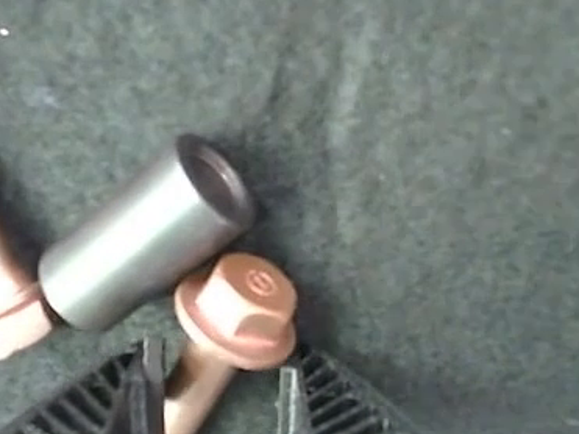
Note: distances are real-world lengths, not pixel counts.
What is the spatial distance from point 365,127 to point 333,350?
0.131 ft

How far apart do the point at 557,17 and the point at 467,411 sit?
0.06 meters

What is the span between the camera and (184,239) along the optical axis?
11.2cm

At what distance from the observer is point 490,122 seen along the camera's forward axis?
0.334ft

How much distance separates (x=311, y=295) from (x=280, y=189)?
0.02m

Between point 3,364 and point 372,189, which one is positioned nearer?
point 372,189

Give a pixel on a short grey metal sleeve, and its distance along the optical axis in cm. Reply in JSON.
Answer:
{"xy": [136, 245], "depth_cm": 11.3}

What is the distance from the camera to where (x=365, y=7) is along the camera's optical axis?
101mm

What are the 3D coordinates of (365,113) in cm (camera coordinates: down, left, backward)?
(-1.5, -1.1, -10.6)

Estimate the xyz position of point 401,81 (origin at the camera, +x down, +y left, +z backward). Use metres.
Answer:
(-0.019, -0.016, -0.103)

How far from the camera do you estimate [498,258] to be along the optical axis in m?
0.11

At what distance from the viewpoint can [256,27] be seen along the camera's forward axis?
106mm

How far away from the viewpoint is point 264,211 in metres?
0.12

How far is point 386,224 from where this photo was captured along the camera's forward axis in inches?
4.39

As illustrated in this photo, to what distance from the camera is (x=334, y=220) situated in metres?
0.11

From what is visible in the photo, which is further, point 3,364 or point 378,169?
point 3,364

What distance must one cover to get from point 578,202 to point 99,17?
0.08 meters
